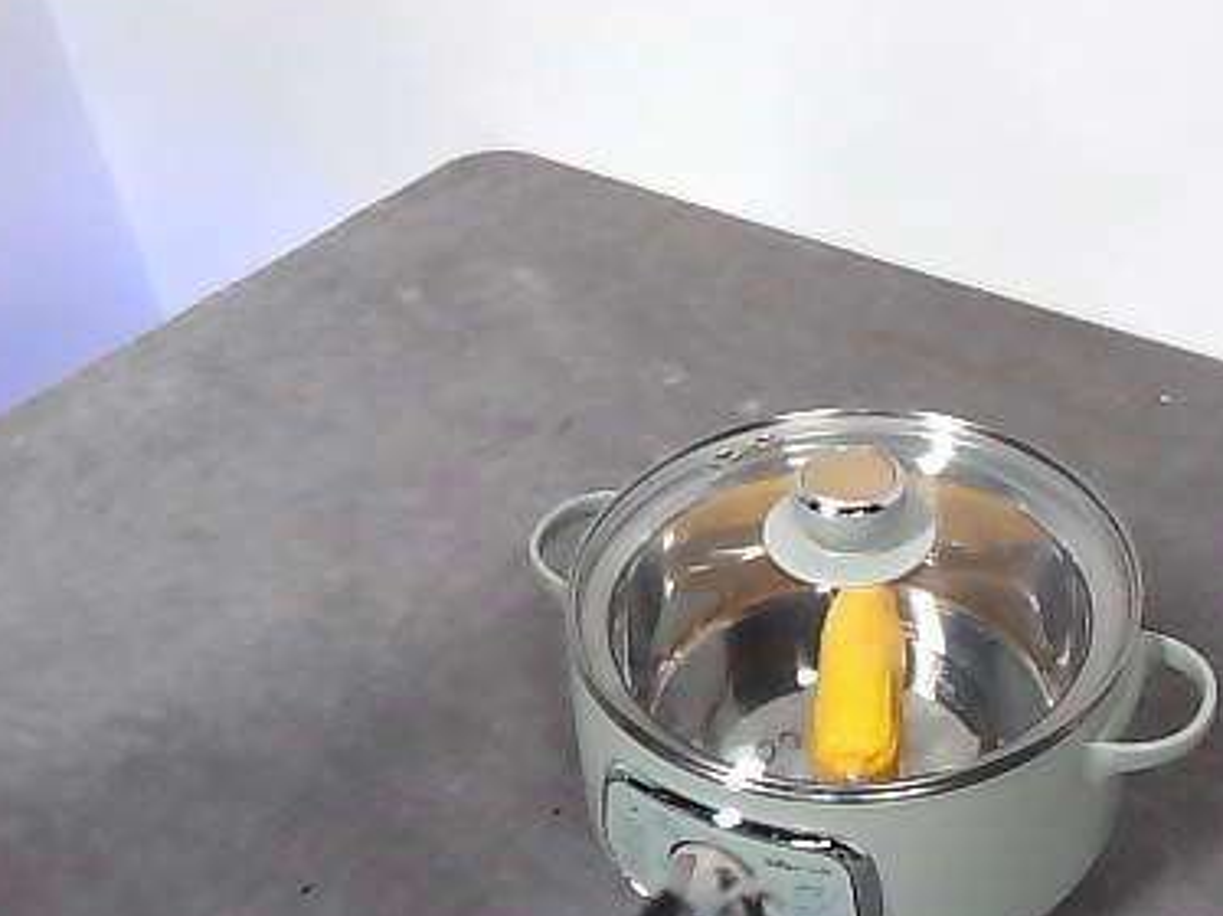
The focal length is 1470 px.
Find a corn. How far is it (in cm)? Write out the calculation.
Position in the image: (855, 688)
Opposite edges: (814, 680), (902, 686)
Size in pixels = sqrt((902 - 814)^2 + (686 - 680)^2) = 88 px
Real size: about 3.8 cm
Depth = focal length * real size / size in pixels = 1470 * 3.8 / 88 = 63.5 cm
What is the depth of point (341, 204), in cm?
140.6
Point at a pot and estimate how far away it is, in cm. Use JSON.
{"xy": [871, 793], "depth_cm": 53.8}
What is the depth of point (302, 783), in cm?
73.4
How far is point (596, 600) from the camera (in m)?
0.631
